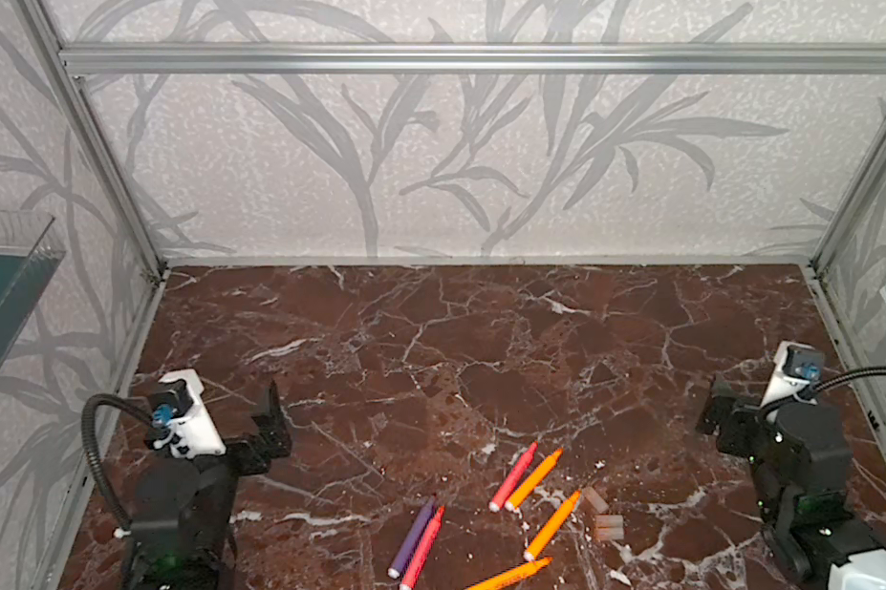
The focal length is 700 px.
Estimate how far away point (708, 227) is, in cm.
124.6
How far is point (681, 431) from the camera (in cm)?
102.7
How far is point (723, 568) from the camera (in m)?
0.90
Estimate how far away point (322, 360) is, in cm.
110.3
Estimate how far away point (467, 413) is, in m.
1.04
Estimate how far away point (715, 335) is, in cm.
114.1
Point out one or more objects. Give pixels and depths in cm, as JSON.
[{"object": "pink highlighter beside purple", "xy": [434, 530], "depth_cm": 91.5}, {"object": "orange highlighter upper pair", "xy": [513, 501], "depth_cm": 94.4}, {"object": "purple highlighter pen", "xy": [422, 515], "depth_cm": 92.9}, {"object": "pink highlighter upper pair", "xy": [531, 449], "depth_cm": 99.9}]
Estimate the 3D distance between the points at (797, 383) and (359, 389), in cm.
61.0
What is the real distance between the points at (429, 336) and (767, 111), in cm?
62.4
